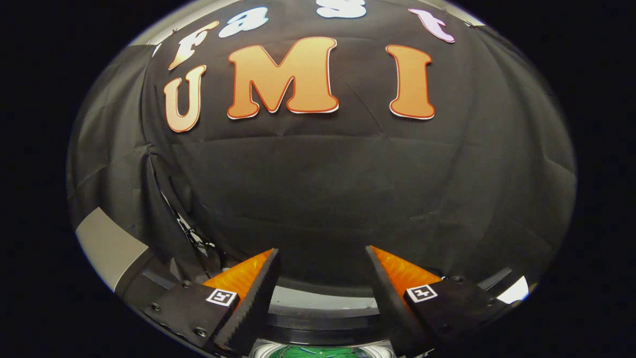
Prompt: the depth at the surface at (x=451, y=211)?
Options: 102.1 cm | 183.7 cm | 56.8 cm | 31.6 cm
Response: 56.8 cm

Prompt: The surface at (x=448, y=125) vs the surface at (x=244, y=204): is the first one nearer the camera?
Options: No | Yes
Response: Yes

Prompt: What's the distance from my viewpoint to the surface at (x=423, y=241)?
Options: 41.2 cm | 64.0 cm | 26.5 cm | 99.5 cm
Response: 64.0 cm

